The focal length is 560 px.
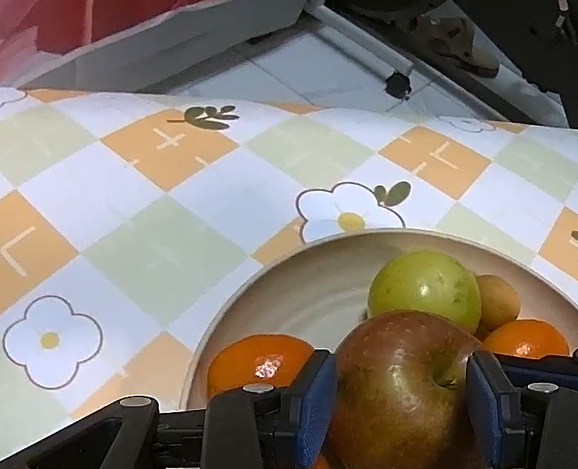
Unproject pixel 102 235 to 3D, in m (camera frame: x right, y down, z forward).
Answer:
(-0.088, 0.000, 0.253)

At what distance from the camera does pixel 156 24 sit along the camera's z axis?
0.880 metres

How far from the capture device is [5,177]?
26.3 cm

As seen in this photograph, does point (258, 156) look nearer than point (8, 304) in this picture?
No

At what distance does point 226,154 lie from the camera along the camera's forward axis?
0.990 ft

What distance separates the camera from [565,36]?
3.193 ft

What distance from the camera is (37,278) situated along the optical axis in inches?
9.13

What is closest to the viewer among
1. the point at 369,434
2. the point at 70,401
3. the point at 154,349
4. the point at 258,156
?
the point at 369,434

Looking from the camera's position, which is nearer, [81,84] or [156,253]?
[156,253]

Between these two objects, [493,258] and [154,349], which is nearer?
[154,349]

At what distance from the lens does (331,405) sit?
0.450 feet

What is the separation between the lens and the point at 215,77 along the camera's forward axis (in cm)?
111.6

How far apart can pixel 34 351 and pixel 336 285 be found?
0.433ft

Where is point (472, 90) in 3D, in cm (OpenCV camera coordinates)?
(40.4, -32.8, 117.9)

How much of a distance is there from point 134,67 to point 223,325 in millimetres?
818

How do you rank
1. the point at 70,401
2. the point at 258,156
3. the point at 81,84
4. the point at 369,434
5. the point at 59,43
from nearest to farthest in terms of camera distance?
the point at 369,434 < the point at 70,401 < the point at 258,156 < the point at 59,43 < the point at 81,84

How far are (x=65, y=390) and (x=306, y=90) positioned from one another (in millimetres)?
1018

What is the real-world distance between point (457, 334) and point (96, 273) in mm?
158

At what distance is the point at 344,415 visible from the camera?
15.6 centimetres

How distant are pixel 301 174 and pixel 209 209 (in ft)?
0.187

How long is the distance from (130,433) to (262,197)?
202 mm

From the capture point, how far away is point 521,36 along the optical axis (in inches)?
41.24

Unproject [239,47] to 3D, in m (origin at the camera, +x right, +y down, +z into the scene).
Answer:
(-0.121, -0.410, 1.192)
